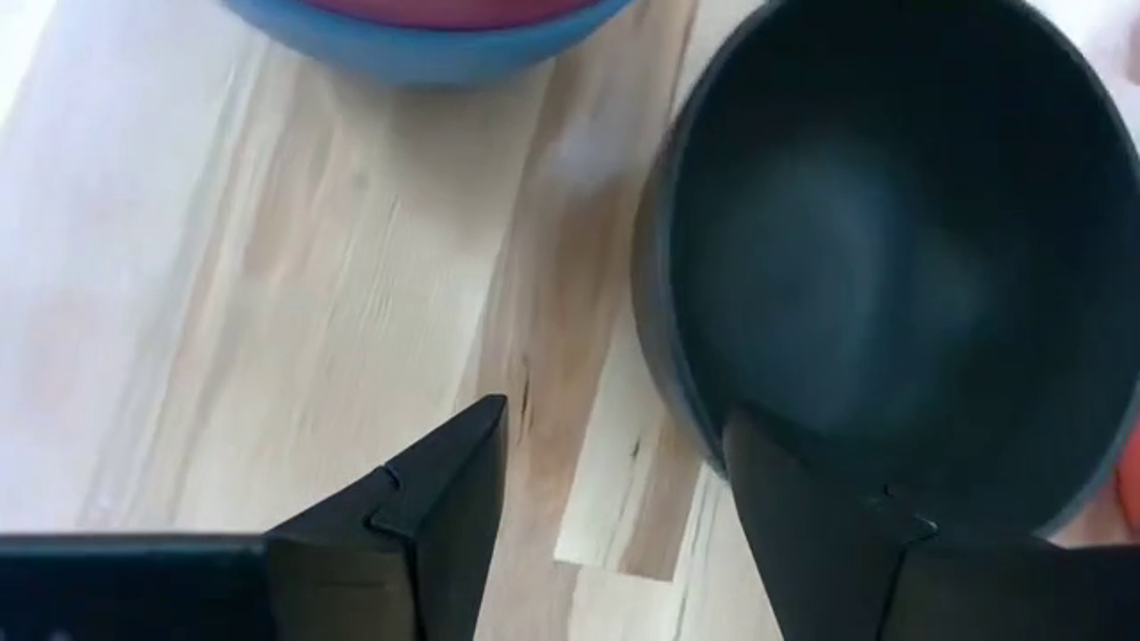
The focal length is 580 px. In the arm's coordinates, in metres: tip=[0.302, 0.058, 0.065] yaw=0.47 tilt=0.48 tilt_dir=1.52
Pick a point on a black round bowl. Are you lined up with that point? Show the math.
Black round bowl: pixel (887, 251)
Where the gripper would land: (542, 400)
Error right in the image ≈ 0.118 m
Error up in the image ≈ 0.051 m
Image right, in the arm's axes = (cos(yaw), sin(yaw)) = (cos(0.47), sin(0.47)) = (0.892, 0.453)
Image up, in the arm's axes = (-sin(yaw), cos(yaw)) = (-0.453, 0.892)
Move = error right · image right + error up · image up = 0.118 · (0.892, 0.453) + 0.051 · (-0.453, 0.892) = (0.082, 0.099) m
Target = tip + move = (0.302, 0.058) + (0.082, 0.099) = (0.384, 0.157) m
Distance to move = √(0.082² + 0.099²) = 0.129 m
Lined up (within 0.02 m)? 0.129 ≥ 0.02, so no
